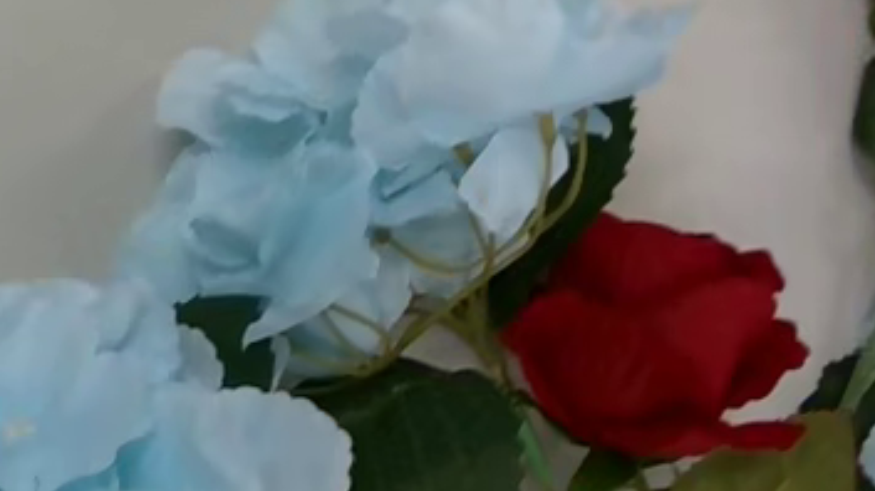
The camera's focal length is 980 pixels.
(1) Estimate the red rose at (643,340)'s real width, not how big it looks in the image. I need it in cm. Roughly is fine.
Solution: 7 centimeters
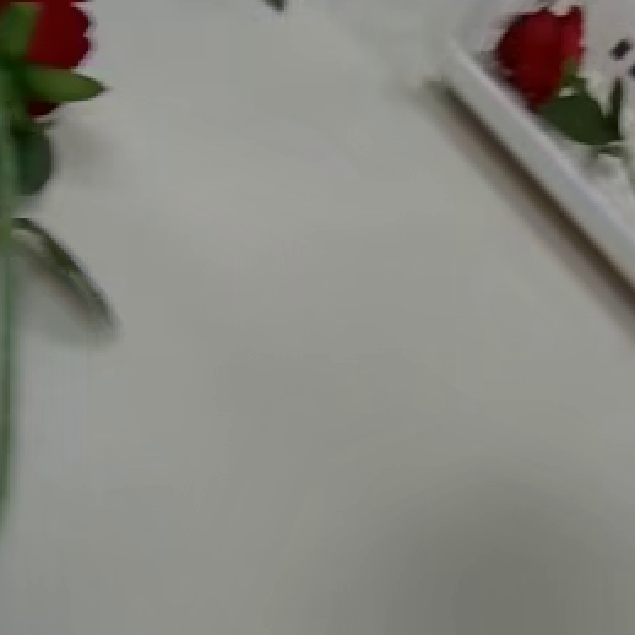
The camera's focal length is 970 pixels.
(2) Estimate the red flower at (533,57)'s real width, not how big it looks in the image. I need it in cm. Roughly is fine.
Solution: 6 centimeters
